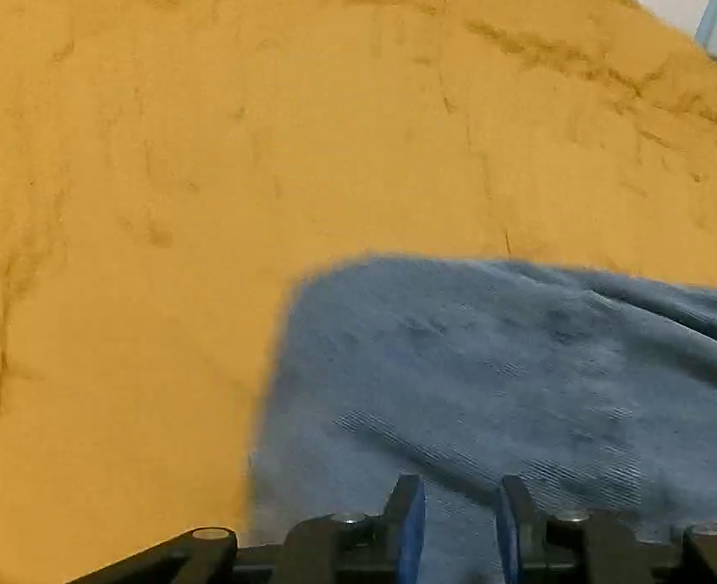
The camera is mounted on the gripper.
From this vantage point, how far off is the wide bed near column 144, row 181 (cm)? ~45.2 cm
checking depth order, the spot at column 228, row 112 or the spot at column 297, row 46 nearer the camera? the spot at column 228, row 112
How far is the spot at column 670, row 58 away from the wide bed near column 144, row 181 (cm)? ~111.9 cm
Which is the more distant of the spot at column 60, row 91 and the spot at column 423, row 1? the spot at column 423, row 1
Is the separation between the spot at column 670, row 58 and the camera under 60 cm? (yes/no) no
